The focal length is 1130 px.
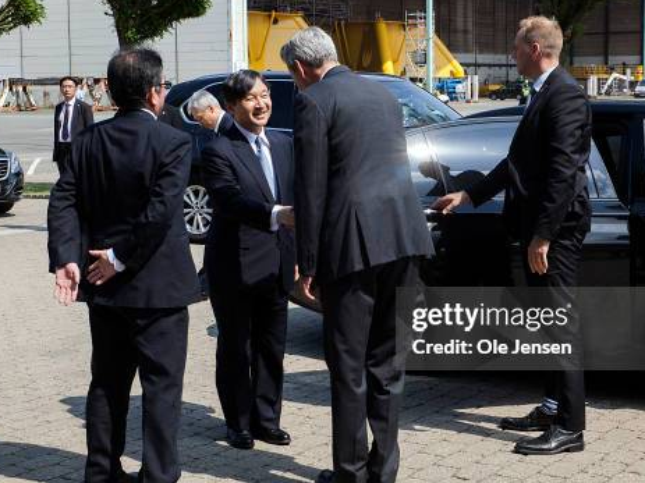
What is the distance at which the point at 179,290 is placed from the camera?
14.9ft

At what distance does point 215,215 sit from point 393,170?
1.22 m

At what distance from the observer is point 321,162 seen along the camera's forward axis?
14.5 ft

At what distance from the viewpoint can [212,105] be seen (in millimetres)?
6220

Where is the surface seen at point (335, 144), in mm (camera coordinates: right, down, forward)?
(49, -385, 4459)

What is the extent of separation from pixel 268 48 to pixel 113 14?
109ft

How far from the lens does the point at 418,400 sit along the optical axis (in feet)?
20.7

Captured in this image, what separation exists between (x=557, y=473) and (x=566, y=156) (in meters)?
1.40

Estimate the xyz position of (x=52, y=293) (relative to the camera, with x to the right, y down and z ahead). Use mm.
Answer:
(-2362, 450, 9879)

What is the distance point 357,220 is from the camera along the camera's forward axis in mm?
4500

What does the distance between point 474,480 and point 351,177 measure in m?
1.48

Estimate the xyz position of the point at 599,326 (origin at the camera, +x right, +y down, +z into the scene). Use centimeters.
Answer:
(142, 43, 579)

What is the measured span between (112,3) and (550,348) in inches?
570

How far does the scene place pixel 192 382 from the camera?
6796 millimetres

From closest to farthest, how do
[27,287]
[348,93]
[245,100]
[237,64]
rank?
1. [348,93]
2. [245,100]
3. [27,287]
4. [237,64]

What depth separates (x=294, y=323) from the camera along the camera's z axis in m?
8.54

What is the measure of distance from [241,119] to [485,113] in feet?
6.18

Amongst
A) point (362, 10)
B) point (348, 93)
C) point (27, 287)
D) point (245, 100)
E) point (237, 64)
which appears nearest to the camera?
point (348, 93)

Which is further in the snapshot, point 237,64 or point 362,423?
point 237,64

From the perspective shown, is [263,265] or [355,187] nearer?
[355,187]

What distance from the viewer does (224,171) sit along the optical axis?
5.34 metres

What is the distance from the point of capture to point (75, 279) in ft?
14.5

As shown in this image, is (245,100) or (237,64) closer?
(245,100)
